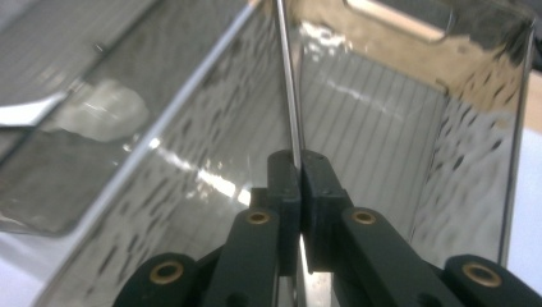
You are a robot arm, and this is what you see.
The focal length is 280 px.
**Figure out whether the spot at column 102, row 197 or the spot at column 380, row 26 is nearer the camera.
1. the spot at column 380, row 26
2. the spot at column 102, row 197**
2. the spot at column 102, row 197

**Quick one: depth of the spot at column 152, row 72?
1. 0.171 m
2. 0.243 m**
1. 0.171 m

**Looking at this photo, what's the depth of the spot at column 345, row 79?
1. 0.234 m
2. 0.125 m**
1. 0.234 m

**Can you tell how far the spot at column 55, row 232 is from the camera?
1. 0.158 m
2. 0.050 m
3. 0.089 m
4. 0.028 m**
1. 0.158 m

